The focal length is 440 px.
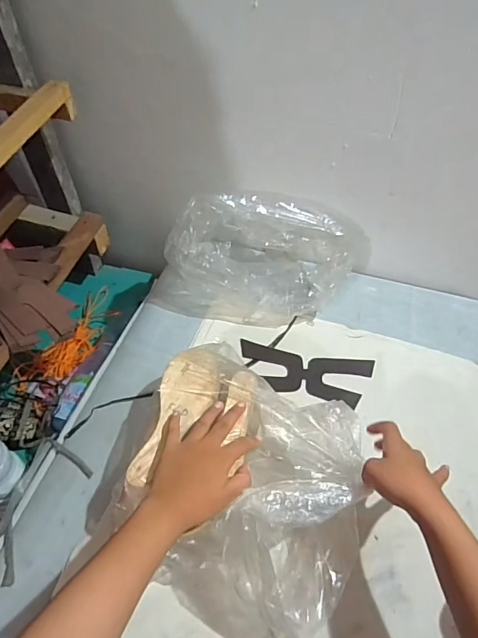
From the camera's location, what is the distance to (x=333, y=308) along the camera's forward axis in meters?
0.784

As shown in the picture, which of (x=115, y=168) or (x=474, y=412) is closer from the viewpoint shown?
(x=474, y=412)

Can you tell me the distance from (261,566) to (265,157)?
565 millimetres

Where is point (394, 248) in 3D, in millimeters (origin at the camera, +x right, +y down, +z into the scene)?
(275, -125, 778)

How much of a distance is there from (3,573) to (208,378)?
1.112ft

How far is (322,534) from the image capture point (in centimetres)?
52.3

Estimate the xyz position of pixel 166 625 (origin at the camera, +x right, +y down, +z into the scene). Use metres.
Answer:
(-0.082, 0.349, 0.502)

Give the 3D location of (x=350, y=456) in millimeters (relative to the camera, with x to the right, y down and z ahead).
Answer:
(133, 164, 524)

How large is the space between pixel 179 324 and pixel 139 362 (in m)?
0.097

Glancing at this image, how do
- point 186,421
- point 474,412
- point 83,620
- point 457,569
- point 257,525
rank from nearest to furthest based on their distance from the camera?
point 83,620, point 457,569, point 257,525, point 186,421, point 474,412

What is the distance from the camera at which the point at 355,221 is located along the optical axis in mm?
753

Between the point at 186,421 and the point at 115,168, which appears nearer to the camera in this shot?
the point at 186,421

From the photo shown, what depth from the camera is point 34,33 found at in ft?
2.146

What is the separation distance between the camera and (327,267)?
2.338 feet

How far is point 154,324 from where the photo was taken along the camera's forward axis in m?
0.769

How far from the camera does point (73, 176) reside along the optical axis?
0.869 m

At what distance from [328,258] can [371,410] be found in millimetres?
247

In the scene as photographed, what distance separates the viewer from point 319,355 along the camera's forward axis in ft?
2.381

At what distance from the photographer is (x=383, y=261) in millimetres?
805

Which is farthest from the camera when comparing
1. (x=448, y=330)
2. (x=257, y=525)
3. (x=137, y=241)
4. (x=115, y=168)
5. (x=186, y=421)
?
(x=137, y=241)

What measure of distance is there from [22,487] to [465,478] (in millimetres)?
610

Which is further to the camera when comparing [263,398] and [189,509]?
[263,398]

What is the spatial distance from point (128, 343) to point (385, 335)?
43.8cm
